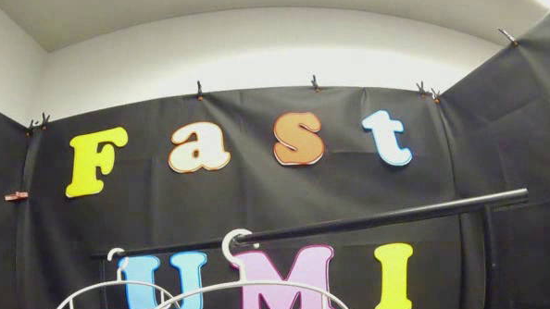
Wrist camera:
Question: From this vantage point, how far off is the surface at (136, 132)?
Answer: 111 centimetres

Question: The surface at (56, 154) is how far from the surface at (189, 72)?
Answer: 97 centimetres

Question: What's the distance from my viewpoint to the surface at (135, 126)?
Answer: 112 centimetres

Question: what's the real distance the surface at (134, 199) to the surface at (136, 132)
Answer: 33 centimetres

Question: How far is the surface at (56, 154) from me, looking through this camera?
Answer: 103 centimetres

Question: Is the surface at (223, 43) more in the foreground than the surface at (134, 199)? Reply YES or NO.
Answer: NO

